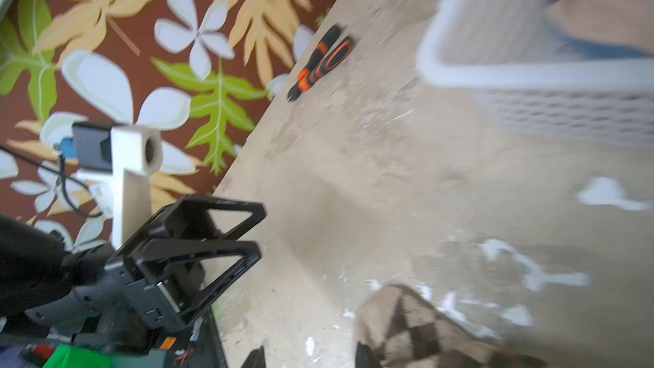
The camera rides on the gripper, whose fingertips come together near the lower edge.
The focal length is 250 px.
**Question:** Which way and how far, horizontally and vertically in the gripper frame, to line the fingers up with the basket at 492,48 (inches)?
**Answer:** Go 6 inches right and 5 inches up.

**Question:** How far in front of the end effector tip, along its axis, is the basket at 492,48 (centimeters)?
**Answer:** 18 centimeters along the approach axis.

